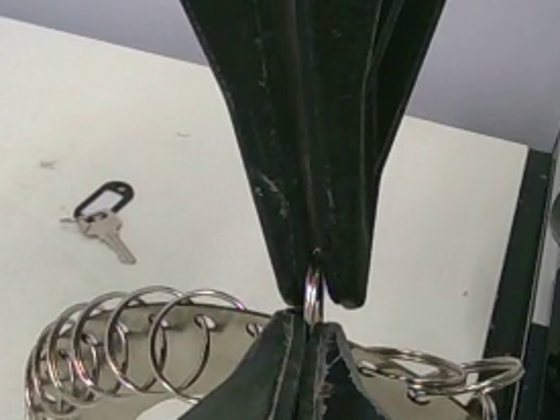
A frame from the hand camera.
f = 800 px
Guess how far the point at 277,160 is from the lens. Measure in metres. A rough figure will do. 0.14 m
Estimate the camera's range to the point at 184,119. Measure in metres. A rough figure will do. 0.63 m
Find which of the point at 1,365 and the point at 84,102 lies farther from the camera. The point at 84,102
